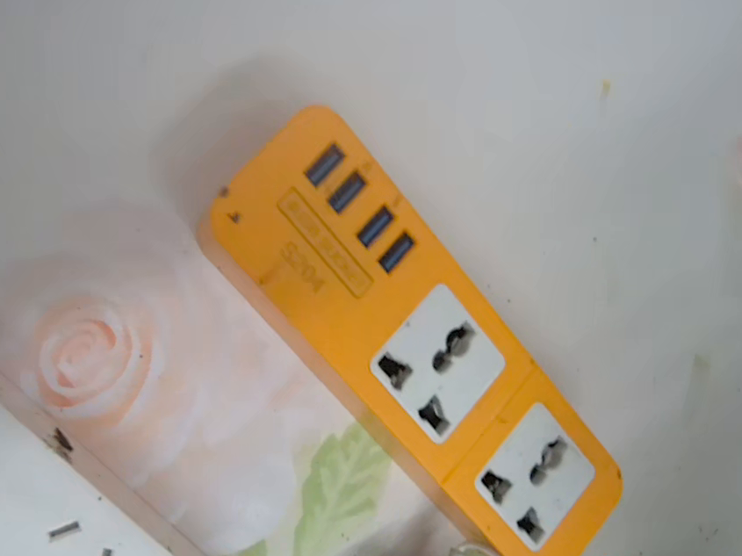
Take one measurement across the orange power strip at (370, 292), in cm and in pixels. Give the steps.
Real span ≈ 15.7 cm
Endpoints: (250, 161), (593, 535)
Apparent span = √((593 - 250)² + (535 - 161)²) = 507 px
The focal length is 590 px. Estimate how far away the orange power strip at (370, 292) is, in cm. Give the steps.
Distance = focal length · real span / apparent span = 590 · 15.7 / 507 = 18.3 cm
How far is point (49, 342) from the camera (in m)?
0.18
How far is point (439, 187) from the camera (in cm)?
20.9
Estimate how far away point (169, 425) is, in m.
0.19
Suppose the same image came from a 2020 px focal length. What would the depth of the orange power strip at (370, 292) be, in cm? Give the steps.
Distance = focal length · real span / apparent span = 2020 · 15.7 / 507 = 62.6 cm
